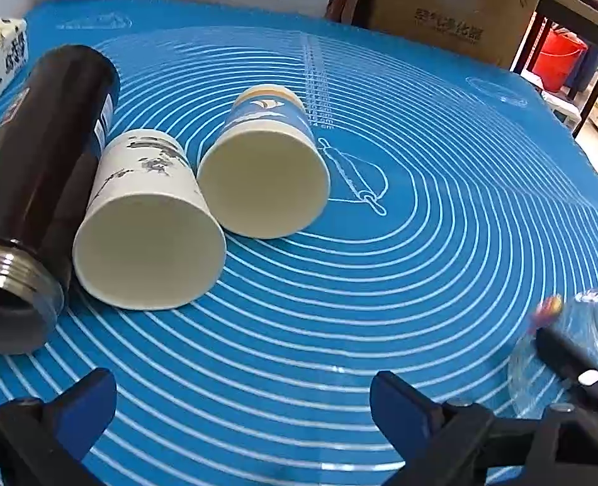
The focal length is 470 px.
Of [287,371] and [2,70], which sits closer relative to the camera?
[287,371]

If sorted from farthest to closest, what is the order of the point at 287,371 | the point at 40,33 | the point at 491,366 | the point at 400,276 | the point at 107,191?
the point at 40,33
the point at 400,276
the point at 491,366
the point at 287,371
the point at 107,191

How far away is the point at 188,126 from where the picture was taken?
1.095 ft

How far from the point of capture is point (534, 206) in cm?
36.1

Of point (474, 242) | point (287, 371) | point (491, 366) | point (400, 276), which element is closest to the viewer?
point (287, 371)

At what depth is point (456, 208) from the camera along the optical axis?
0.33 m

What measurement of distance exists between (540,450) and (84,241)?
17.8 cm

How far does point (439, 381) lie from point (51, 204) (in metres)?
0.20

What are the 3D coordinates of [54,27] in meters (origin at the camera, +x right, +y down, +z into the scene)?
(-0.265, -0.247, 0.434)

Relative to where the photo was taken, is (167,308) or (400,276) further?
(400,276)

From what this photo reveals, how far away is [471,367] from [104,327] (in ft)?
0.62

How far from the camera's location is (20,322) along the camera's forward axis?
0.18 m

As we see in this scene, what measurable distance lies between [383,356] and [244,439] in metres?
0.08

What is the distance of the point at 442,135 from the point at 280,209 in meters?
0.22

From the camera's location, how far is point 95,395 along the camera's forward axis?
11.2 centimetres

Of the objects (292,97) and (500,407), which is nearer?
(500,407)

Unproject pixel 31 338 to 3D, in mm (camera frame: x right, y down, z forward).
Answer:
(-115, 41, 178)

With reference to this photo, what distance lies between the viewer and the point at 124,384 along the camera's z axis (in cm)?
18.9

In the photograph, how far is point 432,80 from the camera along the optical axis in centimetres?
49.8

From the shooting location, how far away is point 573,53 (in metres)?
1.90

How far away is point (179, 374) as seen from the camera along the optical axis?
0.20m

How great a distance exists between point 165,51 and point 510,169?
34.3cm

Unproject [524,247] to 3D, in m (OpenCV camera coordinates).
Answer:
(0.167, 0.002, 0.320)
